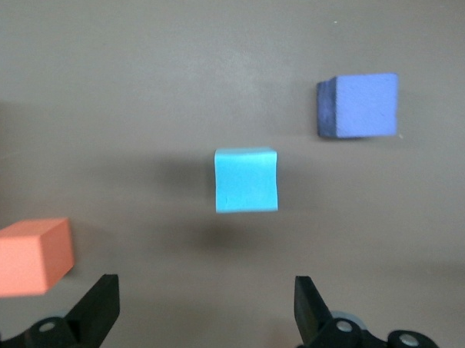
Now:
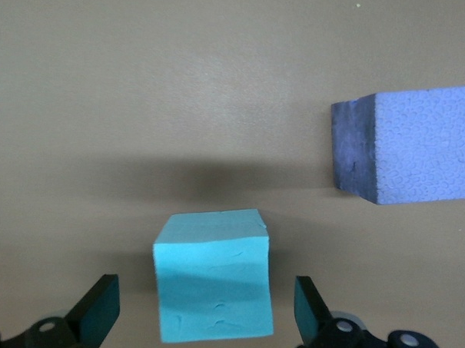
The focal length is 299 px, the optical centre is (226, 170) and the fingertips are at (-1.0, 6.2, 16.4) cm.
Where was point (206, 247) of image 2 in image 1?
[242, 158]
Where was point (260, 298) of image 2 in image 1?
[271, 187]
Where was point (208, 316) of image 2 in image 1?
[242, 198]
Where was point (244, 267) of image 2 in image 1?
[263, 170]
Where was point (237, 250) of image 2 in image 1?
[259, 160]
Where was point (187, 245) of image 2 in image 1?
[233, 156]
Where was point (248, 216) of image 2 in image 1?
[265, 148]
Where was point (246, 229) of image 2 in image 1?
[264, 150]
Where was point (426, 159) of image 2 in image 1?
[363, 112]
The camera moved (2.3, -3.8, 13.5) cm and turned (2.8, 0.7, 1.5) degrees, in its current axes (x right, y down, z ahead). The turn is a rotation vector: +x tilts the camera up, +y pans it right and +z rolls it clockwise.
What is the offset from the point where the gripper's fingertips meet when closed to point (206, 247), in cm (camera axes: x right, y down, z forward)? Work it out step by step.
In image 1: (242, 158)
Lens distortion: small
Corrected for the turn = (242, 158) rotated by (-2.8, -0.7, -1.5) degrees = (238, 172)
Parallax in y = 172 - 247 = -75 px
Pixels from centre = 172 - 170 = 2 px
Depth = (focal length * move down - pixels from centre * move ahead) / parallax = (299 * (-3.8) - 2 * 13.5) / (-75) = (-1136.2 - 27) / (-75) = -1163.2 / (-75) = 15.5 cm
Right of the camera = (x - centre x) * depth / focal length = (206 - 226) * 15.5 / 299 = -1.0 cm
Down from the camera = (y - centre y) * depth / focal length = (247 - 170) * 15.5 / 299 = 4.0 cm
Offset = (right, down, depth) - fingertips = (-1.0, 4.0, 15.5) - (-1.0, 6.2, 16.4) = (0.0, -2.2, -0.9) cm
Between the fingers? no
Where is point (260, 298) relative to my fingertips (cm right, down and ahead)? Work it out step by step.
In image 1: (271, 187)
Lens distortion: small
Corrected for the turn = (271, 187) rotated by (-2.8, -0.7, -1.5) degrees = (268, 201)
Parallax in y = 201 - 298 = -97 px
Pixels from centre = 201 - 170 = 31 px
Depth = (focal length * move down - pixels from centre * move ahead) / parallax = (299 * (-3.8) - 31 * 13.5) / (-97) = (-1136.2 - 418.5) / (-97) = -1554.7 / (-97) = 16.0 cm
Right of the camera = (x - centre x) * depth / focal length = (260 - 226) * 16.0 / 299 = 1.8 cm
Down from the camera = (y - centre y) * depth / focal length = (298 - 170) * 16.0 / 299 = 6.8 cm
Offset = (right, down, depth) - fingertips = (1.8, 6.8, 16.0) - (-1.0, 6.2, 16.4) = (2.8, 0.6, -0.4) cm
Between the fingers? maybe
